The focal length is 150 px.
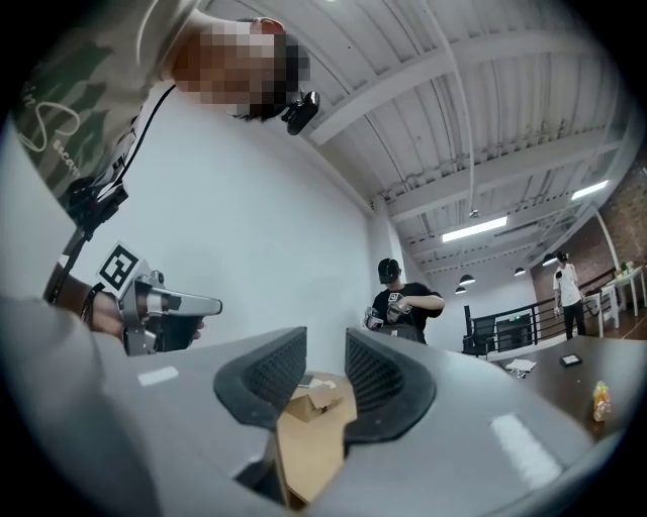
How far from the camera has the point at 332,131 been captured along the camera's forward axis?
1.133m

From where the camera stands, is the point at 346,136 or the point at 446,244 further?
the point at 446,244

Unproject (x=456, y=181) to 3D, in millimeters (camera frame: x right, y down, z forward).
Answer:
(1866, -1071, 1634)

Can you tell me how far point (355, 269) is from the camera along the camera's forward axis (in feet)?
4.997

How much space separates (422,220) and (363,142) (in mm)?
2137

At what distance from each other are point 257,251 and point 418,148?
6.996 feet

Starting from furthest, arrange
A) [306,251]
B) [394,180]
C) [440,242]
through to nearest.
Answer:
[440,242] > [394,180] > [306,251]

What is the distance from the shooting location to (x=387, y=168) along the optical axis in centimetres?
181.8

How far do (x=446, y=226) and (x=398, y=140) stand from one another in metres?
2.553

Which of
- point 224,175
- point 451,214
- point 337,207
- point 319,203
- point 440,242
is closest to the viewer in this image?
point 224,175

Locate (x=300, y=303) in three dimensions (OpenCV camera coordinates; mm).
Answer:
(-147, 289, 910)

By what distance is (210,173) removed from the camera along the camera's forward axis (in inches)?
25.05

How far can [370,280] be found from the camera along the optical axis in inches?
68.54

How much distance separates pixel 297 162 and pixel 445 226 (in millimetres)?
3514

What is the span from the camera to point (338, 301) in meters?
1.195

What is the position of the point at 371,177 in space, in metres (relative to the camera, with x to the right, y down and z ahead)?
(0.666, -1.133, 1.981)

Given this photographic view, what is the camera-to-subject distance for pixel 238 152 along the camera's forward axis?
30.80 inches

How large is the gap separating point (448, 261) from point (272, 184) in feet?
18.295

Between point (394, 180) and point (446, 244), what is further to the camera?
point (446, 244)

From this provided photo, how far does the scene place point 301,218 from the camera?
1.101m

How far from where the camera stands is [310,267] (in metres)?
1.054

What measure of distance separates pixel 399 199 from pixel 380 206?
0.390m

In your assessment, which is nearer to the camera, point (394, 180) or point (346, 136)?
point (346, 136)
